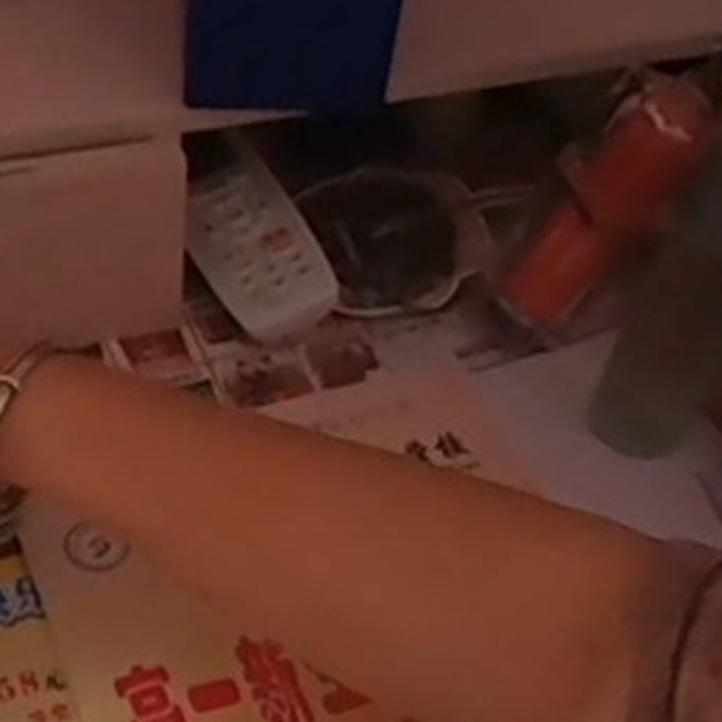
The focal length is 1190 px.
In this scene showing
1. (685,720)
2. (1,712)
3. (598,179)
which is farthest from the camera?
(598,179)

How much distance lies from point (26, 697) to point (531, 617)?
0.602 ft

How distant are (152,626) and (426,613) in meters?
0.126

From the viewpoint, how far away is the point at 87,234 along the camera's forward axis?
48.8 centimetres

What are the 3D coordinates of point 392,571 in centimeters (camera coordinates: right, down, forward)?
(0.9, 5.8, 32.8)

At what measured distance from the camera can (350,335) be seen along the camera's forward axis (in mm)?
552

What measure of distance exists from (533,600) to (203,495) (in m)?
0.095

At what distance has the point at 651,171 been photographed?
0.512m

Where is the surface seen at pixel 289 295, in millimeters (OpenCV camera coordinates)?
(-31, -27, 518)

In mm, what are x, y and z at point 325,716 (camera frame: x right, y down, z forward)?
(-12, 124, 404)

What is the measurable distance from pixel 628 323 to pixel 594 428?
0.057m

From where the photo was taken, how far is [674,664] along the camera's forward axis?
0.313 metres

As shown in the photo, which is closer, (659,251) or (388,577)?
(388,577)

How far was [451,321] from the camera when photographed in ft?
1.856

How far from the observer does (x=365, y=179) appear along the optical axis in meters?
0.600

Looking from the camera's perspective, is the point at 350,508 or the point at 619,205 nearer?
the point at 350,508

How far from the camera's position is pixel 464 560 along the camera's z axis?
12.86 inches

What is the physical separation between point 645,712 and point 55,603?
21.4 centimetres

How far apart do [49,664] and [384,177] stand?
30.2 cm

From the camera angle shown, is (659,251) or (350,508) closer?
(350,508)

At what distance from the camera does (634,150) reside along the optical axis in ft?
1.676

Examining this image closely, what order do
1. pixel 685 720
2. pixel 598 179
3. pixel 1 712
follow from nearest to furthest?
pixel 685 720 → pixel 1 712 → pixel 598 179

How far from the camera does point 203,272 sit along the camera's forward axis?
0.543m
